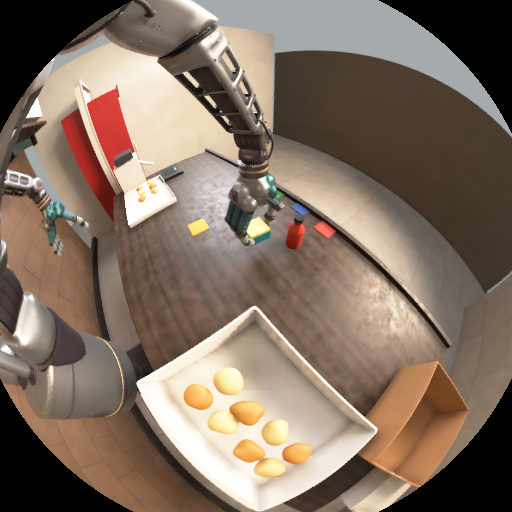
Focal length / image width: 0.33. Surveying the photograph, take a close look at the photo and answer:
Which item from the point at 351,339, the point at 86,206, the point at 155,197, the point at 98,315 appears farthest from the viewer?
the point at 86,206

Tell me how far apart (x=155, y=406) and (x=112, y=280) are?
198.6 cm

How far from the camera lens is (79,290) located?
1.081 metres

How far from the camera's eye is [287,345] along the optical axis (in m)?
0.374

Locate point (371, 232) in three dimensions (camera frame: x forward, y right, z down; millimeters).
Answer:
(1937, 1565, -318)

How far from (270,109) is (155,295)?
11.582 feet

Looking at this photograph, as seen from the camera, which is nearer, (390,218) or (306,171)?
(390,218)

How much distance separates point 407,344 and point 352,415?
405mm

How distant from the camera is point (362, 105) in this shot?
1.958 metres

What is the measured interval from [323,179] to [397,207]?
1546mm

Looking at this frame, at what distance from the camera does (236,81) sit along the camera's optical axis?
15.7cm

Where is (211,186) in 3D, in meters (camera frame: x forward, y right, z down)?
(1.029, -0.291, -0.454)

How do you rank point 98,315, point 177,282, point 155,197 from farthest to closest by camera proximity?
point 98,315 → point 155,197 → point 177,282

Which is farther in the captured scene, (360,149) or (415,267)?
(360,149)

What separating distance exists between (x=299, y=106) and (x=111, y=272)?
16.897 feet

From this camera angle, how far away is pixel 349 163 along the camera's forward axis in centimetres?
312.8

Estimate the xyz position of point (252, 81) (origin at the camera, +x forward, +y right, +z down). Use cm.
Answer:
(178.2, -5.8, -290.8)

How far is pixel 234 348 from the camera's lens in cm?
49.4

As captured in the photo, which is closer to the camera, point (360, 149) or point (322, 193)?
point (322, 193)

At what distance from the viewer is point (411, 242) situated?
72.77 inches

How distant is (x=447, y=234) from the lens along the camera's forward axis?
1.841 m

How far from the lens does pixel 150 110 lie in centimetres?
135.1

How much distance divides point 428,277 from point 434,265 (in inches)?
15.63
